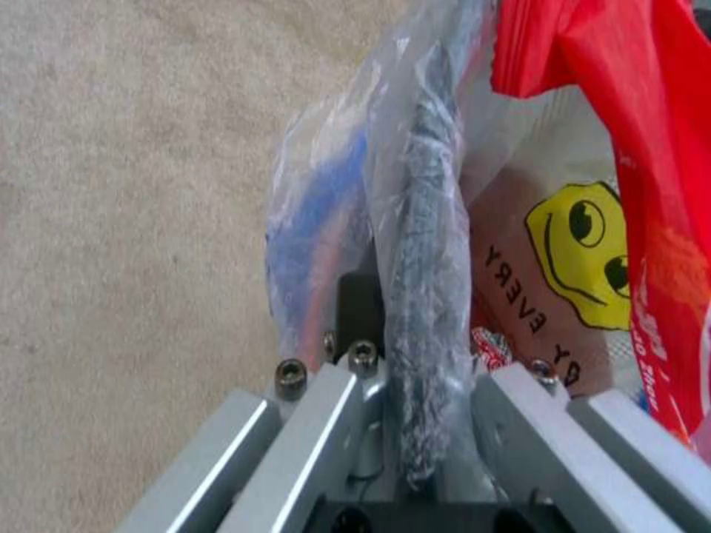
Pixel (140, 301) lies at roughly 429 mm from the camera.
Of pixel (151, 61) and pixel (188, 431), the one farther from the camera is pixel (151, 61).
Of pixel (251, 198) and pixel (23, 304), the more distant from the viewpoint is pixel (251, 198).
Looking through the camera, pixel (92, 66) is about 483 mm away.
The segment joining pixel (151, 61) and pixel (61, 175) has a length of 175 mm.
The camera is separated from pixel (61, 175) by 432 mm.
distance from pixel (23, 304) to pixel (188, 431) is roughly 199 mm
